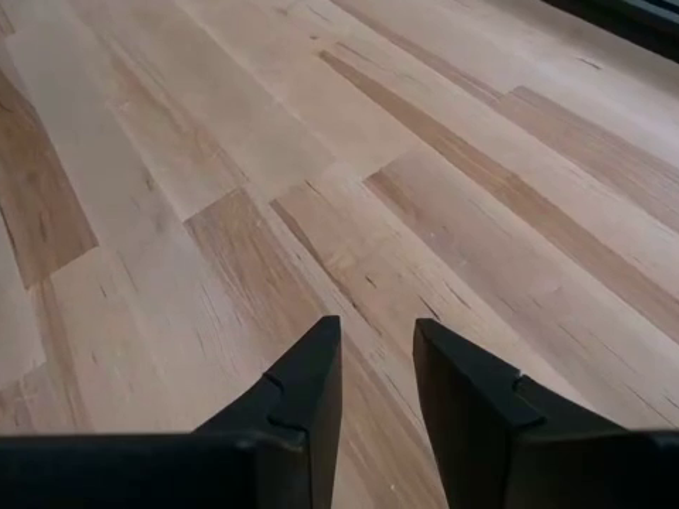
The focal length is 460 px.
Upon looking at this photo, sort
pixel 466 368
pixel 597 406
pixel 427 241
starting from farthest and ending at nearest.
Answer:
pixel 427 241, pixel 597 406, pixel 466 368

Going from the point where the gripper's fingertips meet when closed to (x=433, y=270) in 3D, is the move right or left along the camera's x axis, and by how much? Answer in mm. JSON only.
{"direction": "right", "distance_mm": 33}

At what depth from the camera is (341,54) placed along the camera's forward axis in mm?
309

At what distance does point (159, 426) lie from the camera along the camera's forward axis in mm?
194

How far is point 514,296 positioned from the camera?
0.201m

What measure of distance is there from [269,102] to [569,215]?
190 mm

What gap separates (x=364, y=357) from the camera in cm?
19.6

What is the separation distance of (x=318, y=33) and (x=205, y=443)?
33.8cm

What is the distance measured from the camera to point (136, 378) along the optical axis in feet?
0.679

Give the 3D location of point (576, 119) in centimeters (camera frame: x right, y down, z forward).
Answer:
(12.9, -7.4, 24.8)

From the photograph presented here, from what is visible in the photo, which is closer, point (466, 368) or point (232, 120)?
point (466, 368)

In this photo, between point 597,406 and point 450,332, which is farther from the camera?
point 597,406

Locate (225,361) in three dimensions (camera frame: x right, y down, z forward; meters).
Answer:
(-0.051, 0.048, 0.205)

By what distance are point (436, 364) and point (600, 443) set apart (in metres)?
0.045

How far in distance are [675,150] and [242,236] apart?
22.4 cm

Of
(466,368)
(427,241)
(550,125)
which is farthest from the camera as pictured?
(550,125)

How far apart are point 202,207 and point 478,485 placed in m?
0.219

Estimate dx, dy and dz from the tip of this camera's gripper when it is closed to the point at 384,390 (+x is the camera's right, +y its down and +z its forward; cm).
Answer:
(0.7, 3.7, 7.8)

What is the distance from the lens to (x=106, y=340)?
8.65 inches

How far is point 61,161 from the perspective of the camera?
29.4 centimetres

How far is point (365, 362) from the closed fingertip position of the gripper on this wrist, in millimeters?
90

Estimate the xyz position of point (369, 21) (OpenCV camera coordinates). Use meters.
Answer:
(0.021, -0.165, 0.324)

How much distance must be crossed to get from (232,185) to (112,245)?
0.073 m

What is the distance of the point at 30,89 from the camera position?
0.345 m

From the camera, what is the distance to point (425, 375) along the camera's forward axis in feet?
0.308

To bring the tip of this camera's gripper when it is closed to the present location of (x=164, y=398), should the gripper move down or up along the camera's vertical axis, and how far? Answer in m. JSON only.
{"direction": "down", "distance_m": 0.044}
